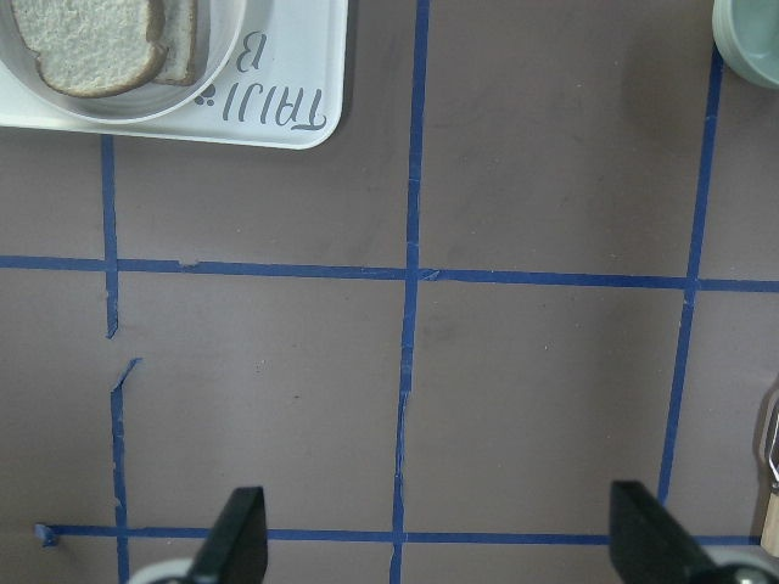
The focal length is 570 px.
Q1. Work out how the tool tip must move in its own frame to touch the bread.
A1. 9.0 inches to the left, then 8.1 inches up, then 10.3 inches forward

